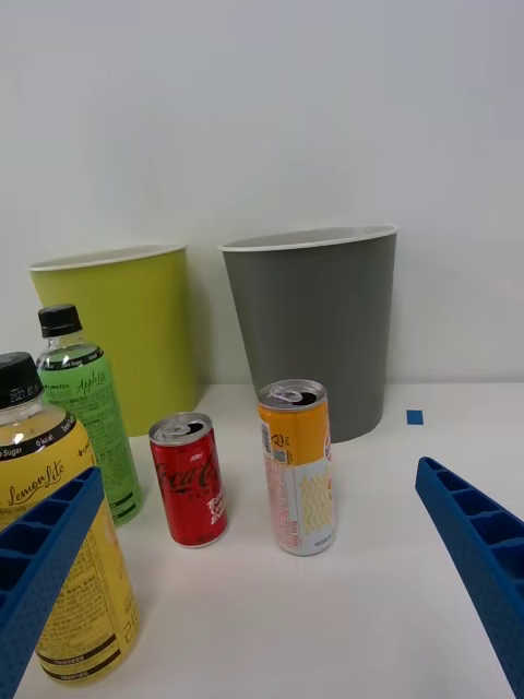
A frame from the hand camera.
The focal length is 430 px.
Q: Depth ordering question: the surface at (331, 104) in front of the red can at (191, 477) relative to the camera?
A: no
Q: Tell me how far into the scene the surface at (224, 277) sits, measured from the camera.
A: Looks like 25.1in.
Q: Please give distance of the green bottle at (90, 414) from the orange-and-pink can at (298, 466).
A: 7.1in
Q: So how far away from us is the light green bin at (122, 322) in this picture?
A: I'd say 19.8in.
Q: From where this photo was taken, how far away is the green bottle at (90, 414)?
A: It's roughly 14.2in from the lens.
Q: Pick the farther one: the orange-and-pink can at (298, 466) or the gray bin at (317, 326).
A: The gray bin, by depth.
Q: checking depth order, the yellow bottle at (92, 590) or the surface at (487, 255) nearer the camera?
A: The yellow bottle at (92, 590) is closest.
